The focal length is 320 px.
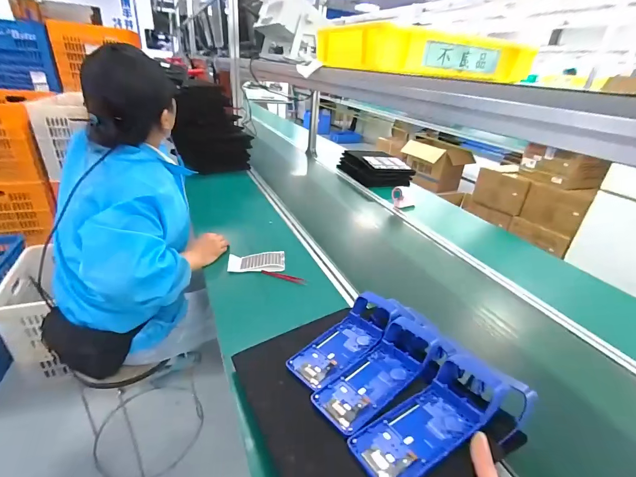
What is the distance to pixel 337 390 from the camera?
0.49 meters

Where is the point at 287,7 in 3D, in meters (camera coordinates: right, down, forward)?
(-0.115, -0.861, 1.197)

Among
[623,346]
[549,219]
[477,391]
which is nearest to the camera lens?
[477,391]

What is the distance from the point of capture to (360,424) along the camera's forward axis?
1.415ft

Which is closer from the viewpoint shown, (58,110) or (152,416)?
(152,416)

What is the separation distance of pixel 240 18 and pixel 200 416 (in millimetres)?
1972

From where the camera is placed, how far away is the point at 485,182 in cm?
193.4

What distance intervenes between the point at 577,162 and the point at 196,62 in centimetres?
259.2

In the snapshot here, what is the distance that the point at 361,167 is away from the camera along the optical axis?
66.12 inches

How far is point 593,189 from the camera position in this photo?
4.910ft

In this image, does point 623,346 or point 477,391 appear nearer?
point 477,391

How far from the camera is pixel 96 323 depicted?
82.1 cm

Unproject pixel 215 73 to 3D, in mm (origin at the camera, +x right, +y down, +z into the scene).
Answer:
(-618, -987, 1929)

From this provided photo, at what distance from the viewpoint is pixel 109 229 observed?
62.3 cm

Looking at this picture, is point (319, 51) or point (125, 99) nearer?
point (125, 99)

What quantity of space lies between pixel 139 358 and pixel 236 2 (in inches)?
61.59

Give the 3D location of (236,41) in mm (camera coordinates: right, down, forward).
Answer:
(-403, -976, 1592)

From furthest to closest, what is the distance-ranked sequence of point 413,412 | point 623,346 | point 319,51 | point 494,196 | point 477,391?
point 494,196 > point 623,346 > point 319,51 > point 477,391 > point 413,412

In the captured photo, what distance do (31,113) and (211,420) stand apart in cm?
186.7

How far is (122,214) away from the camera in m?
0.64

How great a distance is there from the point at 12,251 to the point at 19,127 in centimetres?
74.5

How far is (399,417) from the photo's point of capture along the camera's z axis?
0.44 metres

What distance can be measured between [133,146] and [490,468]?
86.7 centimetres
